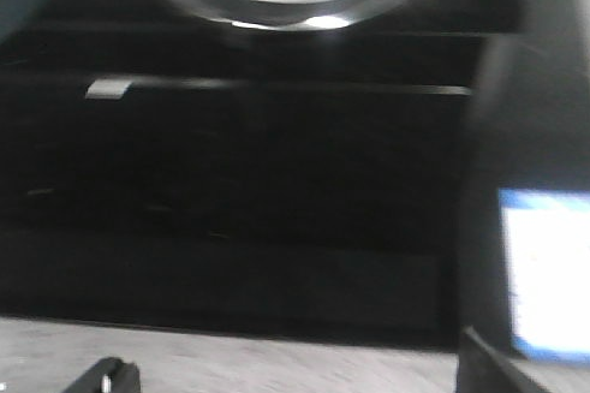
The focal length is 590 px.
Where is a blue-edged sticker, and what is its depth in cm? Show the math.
Pixel: (572, 273)
Edges: (565, 192), (582, 362)
Span in the image = √((582 - 565)² + (362 - 192)²) = 171 px
Physical span ≈ 7.0 cm
Distance from the camera = focal length × physical span / span in the image = 590 × 7.0 / 171 = 24.2 cm
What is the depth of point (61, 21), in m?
0.308
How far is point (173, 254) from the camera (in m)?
0.254
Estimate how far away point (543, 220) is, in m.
0.246
